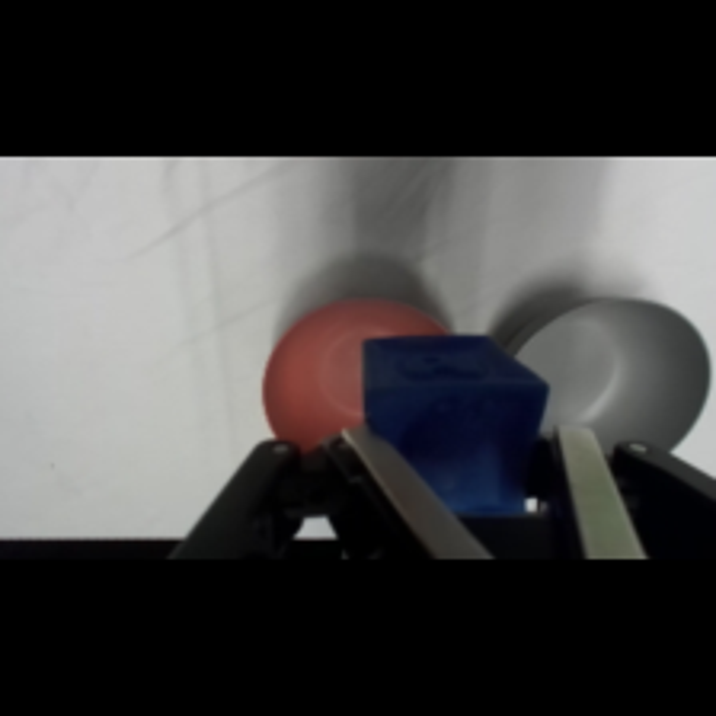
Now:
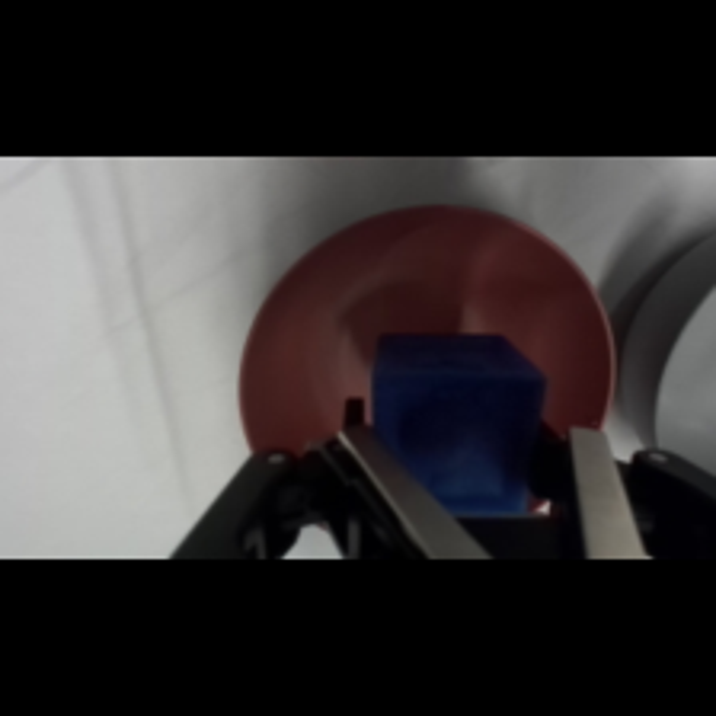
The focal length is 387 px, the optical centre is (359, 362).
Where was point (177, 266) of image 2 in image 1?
[228, 307]
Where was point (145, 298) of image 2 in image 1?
[207, 324]
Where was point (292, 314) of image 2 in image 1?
[294, 343]
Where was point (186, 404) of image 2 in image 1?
[226, 389]
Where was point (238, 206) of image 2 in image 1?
[267, 275]
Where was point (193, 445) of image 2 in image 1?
[227, 415]
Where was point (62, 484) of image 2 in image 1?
[142, 434]
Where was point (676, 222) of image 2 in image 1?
[530, 300]
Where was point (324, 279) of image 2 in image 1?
[314, 323]
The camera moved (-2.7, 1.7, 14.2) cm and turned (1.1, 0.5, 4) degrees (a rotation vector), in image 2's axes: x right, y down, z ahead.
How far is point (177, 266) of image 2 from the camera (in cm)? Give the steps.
Match in image 1: (228, 307)
Lens distortion: small
With the camera's turn undone = (228, 307) rotated by (-1.1, -0.5, -4) degrees = (221, 324)
Disparity in y = 324 - 266 = 58 px
Pixels from centre = 324 - 362 = -38 px
Depth = (focal length * move down - pixels from centre * move ahead) / disparity = (387 * 1.7 - (-38) * 14.2) / 58 = (657.9 - (-539.6)) / 58 = 1197.5 / 58 = 20.6 cm
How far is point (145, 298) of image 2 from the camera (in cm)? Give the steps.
Match in image 1: (207, 324)
Lens distortion: small
With the camera's turn undone = (207, 324) rotated by (-1.1, -0.5, -4) degrees = (201, 342)
Disparity in x = 201 - 145 = 56 px
Pixels from centre = 201 - 359 = -158 px
Depth = (focal length * move right - pixels from centre * move ahead) / disparity = (387 * (-2.7) - (-158) * 14.2) / 56 = (-1044.9 - (-2243.6)) / 56 = 1198.7 / 56 = 21.4 cm
